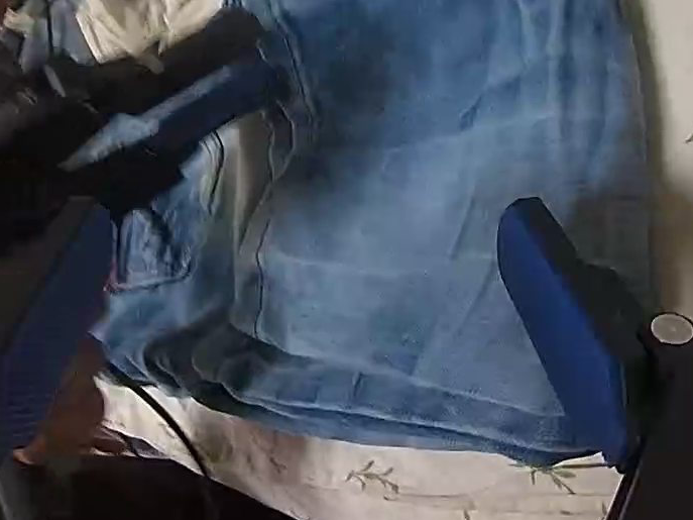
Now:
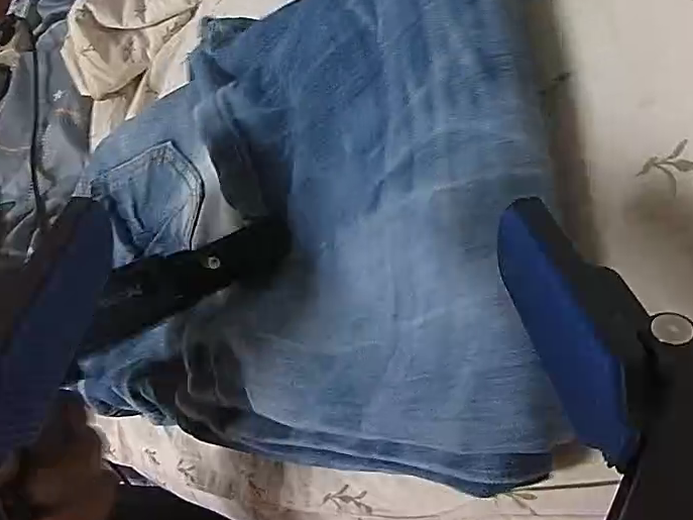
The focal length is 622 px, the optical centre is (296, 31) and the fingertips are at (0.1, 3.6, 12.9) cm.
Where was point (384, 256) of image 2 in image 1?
[435, 217]
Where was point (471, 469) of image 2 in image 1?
[530, 433]
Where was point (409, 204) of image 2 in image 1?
[467, 156]
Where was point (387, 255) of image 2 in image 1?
[439, 215]
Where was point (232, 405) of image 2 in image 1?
[255, 371]
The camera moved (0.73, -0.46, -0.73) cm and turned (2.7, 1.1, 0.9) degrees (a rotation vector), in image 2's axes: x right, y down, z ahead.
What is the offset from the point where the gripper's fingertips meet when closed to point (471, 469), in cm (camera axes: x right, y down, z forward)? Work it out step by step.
In image 1: (530, 433)
Lens distortion: too large to triangulate
Estimated depth ≈ 11.9 cm
Right of the camera ≈ 4.3 cm
Down from the camera ≈ 10.6 cm
Offset = (right, down, depth) - fingertips = (4.3, 10.6, 11.9) - (0.1, 3.6, 12.9) = (4.2, 7.0, -1.0) cm
Between the fingers? no
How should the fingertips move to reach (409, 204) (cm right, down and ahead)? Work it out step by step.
In image 1: (467, 156)
Lens distortion: too large to triangulate
Estimated depth ≈ 17.5 cm
Right of the camera ≈ 3.3 cm
Down from the camera ≈ 5.1 cm
Offset = (right, down, depth) - fingertips = (3.3, 5.1, 17.5) - (0.1, 3.6, 12.9) = (3.2, 1.5, 4.6) cm
Between the fingers? no
